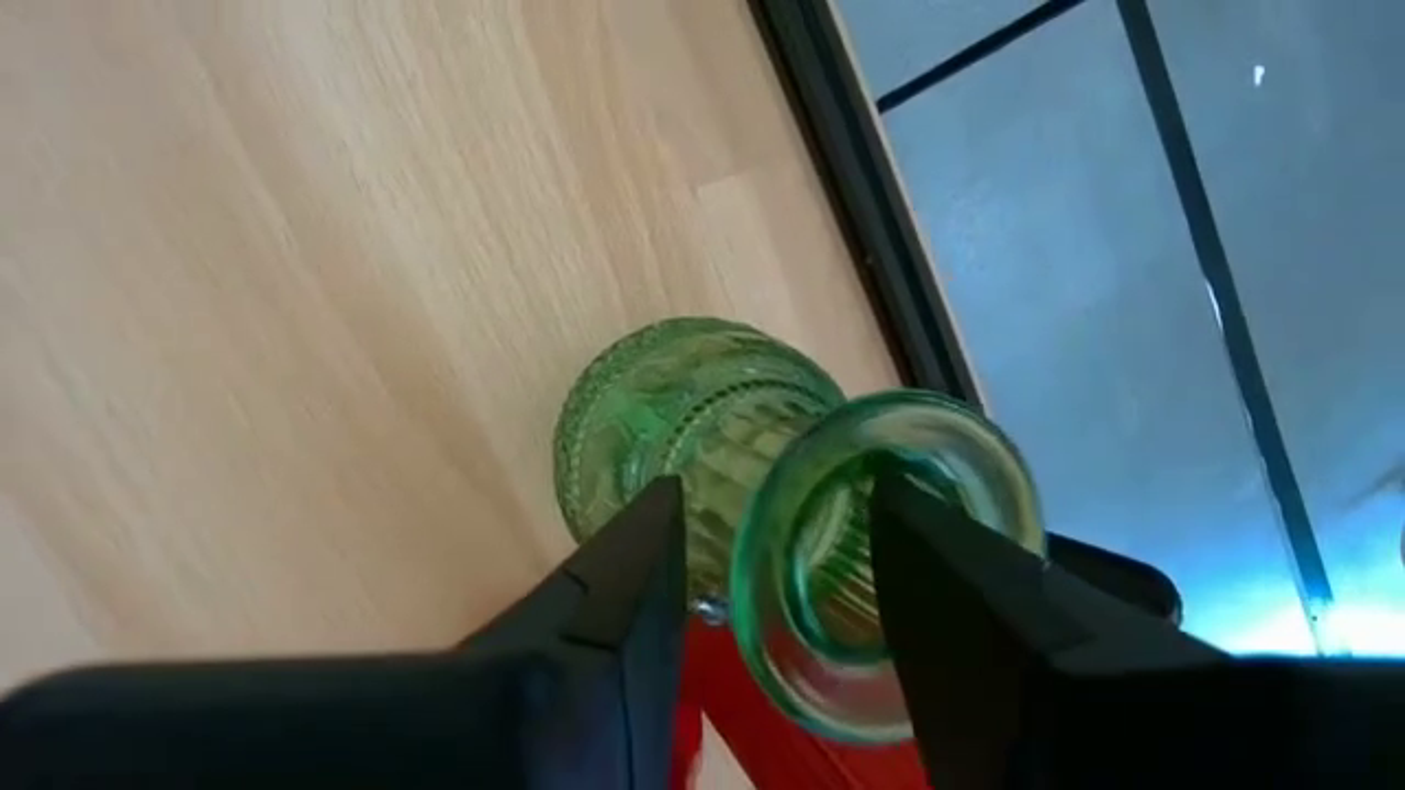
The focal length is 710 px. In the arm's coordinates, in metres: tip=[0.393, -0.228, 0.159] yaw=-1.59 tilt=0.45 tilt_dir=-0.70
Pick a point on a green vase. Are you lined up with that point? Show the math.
Green vase: pixel (705, 404)
Going straight down, the gripper lands at: (772, 518)
Error right in the image ≈ 0.004 m
Error up in the image ≈ 0.016 m
Image right, in the arm's axes = (cos(yaw), sin(yaw)) = (cos(-1.59), sin(-1.59)) = (-0.019, -1.000)
Image up, in the arm's axes = (-sin(yaw), cos(yaw)) = (1.000, -0.019)
Move = error right × image right + error up × image up = 0.004 × (-0.019, -1.000) + 0.016 × (1.000, -0.019) = (0.016, -0.004) m
Goal = tip + move = (0.393, -0.228) + (0.016, -0.004) = (0.409, -0.232) m
Distance to move = √(0.016² + (-0.004)²) = 0.016 m
Lined up (within 0.02 m)? 0.016 < 0.02, so yes
